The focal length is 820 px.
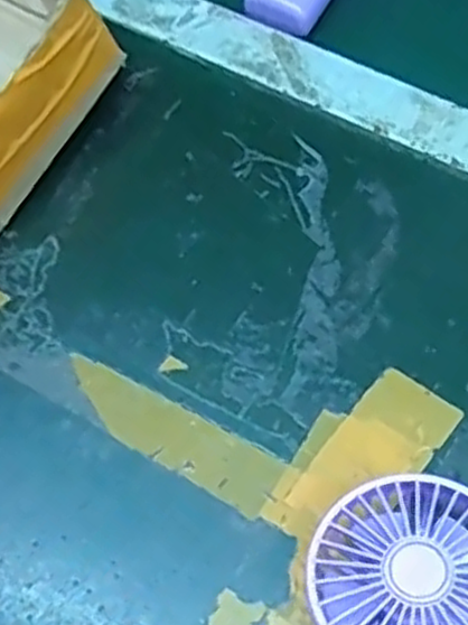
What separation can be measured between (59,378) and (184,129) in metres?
0.171

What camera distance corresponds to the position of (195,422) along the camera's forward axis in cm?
40.0

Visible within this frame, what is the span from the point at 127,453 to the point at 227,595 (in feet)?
0.275

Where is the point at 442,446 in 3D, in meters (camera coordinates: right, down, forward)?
(0.100, 0.064, 0.387)

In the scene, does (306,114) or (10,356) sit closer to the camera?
(10,356)

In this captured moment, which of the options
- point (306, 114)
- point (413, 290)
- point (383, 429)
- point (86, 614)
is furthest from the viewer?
point (306, 114)

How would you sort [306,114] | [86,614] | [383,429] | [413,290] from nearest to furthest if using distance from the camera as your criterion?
[86,614] < [383,429] < [413,290] < [306,114]

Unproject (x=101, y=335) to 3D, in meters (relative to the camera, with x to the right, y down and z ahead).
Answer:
(-0.067, 0.013, 0.428)

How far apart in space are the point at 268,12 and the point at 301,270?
0.595ft

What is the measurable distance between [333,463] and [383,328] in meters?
0.079

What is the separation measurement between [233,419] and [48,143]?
18.1 cm

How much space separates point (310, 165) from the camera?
18.82 inches

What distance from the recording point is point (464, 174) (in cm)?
46.5

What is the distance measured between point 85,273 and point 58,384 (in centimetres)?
6.4

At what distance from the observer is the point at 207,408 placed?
1.325 feet

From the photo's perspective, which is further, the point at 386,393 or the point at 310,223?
the point at 310,223

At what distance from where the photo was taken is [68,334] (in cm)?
43.0

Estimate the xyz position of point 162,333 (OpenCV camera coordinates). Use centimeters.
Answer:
(-3.6, 1.1, 42.6)

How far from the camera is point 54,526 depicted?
37.8 cm

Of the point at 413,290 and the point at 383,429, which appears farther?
the point at 413,290

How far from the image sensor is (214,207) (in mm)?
467

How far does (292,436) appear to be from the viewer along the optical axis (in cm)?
39.4

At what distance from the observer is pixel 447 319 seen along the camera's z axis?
0.422 metres
